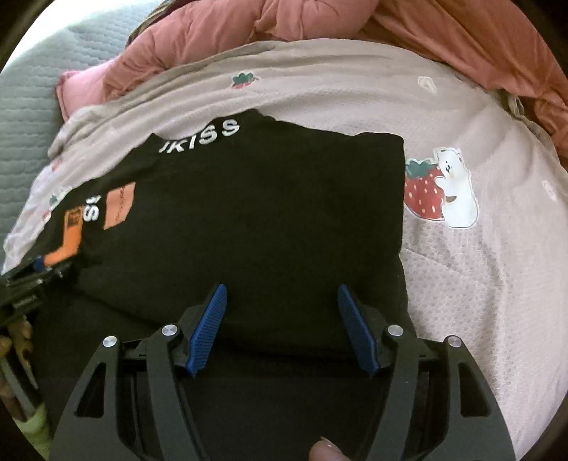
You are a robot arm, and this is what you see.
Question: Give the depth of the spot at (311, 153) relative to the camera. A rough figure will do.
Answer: about 16cm

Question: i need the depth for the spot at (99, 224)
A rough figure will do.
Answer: about 17cm

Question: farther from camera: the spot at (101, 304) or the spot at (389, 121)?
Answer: the spot at (389, 121)

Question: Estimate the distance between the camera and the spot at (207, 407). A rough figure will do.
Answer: about 8cm

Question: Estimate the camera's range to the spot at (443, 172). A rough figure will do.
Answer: about 14cm

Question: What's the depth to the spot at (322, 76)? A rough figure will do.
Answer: about 25cm

